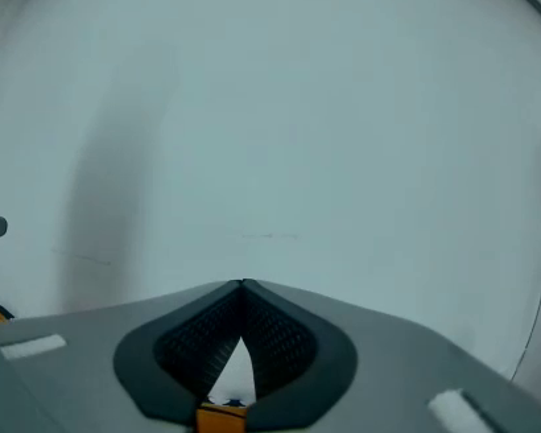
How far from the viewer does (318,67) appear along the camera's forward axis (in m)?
0.331

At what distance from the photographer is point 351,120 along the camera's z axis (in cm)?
34.1

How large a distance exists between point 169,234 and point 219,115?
0.799 ft

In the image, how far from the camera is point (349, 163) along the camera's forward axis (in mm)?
346

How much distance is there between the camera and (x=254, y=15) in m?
0.317

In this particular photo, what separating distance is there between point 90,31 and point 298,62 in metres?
0.649

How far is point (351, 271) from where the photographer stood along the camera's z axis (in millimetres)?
358

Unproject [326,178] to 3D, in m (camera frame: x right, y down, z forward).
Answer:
(0.100, -0.065, 0.346)

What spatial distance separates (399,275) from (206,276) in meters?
0.366

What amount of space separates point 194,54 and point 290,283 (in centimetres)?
50.2

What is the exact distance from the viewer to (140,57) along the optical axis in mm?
314

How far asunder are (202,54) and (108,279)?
0.528 meters

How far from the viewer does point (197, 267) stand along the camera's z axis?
0.349m

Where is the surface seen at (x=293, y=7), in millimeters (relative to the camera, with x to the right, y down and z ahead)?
(71, -483, 318)

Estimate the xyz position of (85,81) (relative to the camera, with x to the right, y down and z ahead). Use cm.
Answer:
(-47.7, -33.6, 30.9)

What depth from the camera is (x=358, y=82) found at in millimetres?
336

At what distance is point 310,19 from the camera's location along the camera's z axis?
0.322 meters

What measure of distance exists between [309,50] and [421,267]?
499 millimetres
